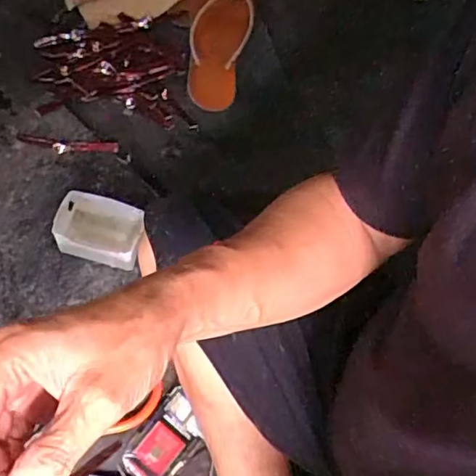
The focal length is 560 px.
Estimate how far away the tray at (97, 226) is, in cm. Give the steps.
Edge pixels: (54, 216), (139, 241)
Real span ≈ 10.7 cm
Span in pixels = sqrt((139 - 54)^2 + (241 - 216)^2) = 89 px
Depth = focal length * real span / span in pixels = 560 * 10.7 / 89 = 67.3 cm
